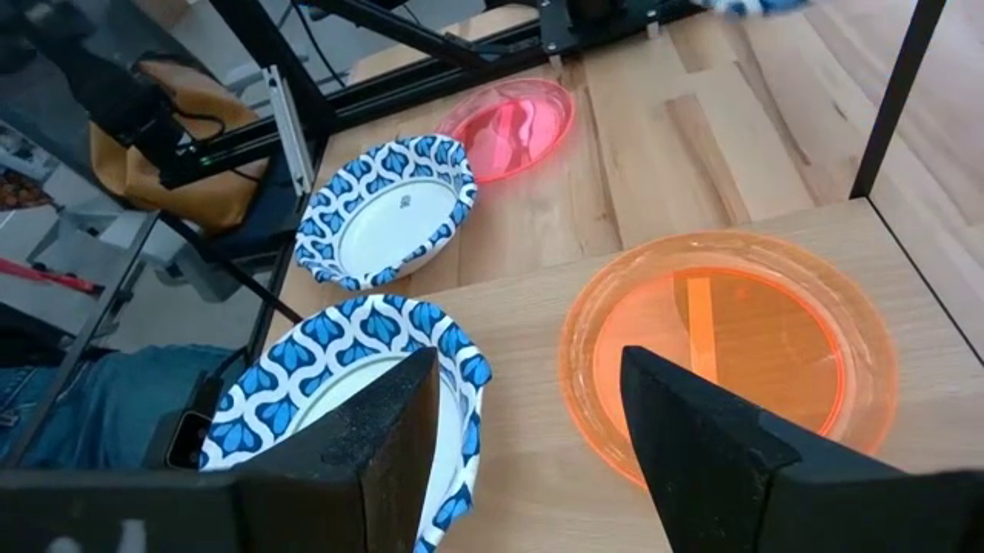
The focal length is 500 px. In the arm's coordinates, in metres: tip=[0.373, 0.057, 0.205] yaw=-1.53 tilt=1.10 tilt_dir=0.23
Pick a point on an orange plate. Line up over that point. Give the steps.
Orange plate: at (723, 357)
Going straight down, the gripper lands at: (635, 540)
Error right in the image ≈ 0.062 m
Error up in the image ≈ 0.082 m
Image right, in the arm's axes = (cos(yaw), sin(yaw)) = (cos(-1.53), sin(-1.53)) = (0.041, -0.999)
Image up, in the arm's axes = (-sin(yaw), cos(yaw)) = (0.999, 0.041)
Move = error right × image right + error up × image up = 0.062 × (0.041, -0.999) + 0.082 × (0.999, 0.041) = (0.084, -0.059) m
Target = tip + move = (0.373, 0.057) + (0.084, -0.059) = (0.457, -0.002) m
Length of the move = √(0.084² + (-0.059)²) = 0.103 m
Lined up before the move (within 0.02 m)? 0.103 ≥ 0.02, so no
